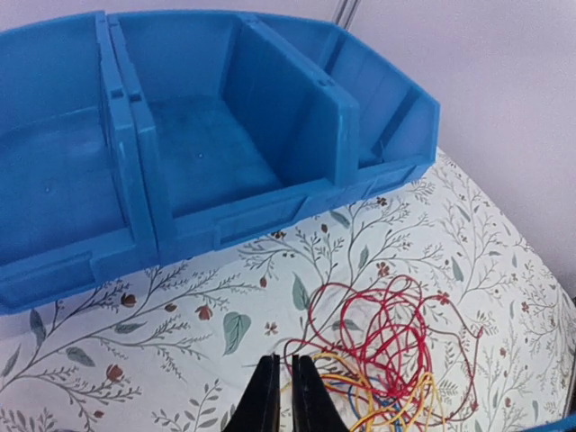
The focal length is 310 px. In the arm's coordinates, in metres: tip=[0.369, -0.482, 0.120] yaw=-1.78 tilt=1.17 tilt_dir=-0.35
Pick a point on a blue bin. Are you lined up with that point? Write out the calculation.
Blue bin: at (262, 211)
Going straight down, the gripper lands at: (233, 396)
Offset right in the picture ~ 0.002 m
Offset up in the picture ~ 0.117 m
Picture right, in the arm's axes = (cos(yaw), sin(yaw)) = (cos(-1.78), sin(-1.78)) = (-0.208, -0.978)
Picture up, in the arm's axes = (-sin(yaw), cos(yaw)) = (0.978, -0.208)
Move = offset right * picture right + offset up * picture up = 0.002 * (-0.208, -0.978) + 0.117 * (0.978, -0.208) = (0.114, -0.026) m
Target = tip + move = (0.369, -0.482) + (0.114, -0.026) = (0.483, -0.508) m
Length of the move = sqrt(0.114**2 + (-0.026)**2) = 0.117 m
Lined up (within 0.02 m)? 0.117 >= 0.02, so no
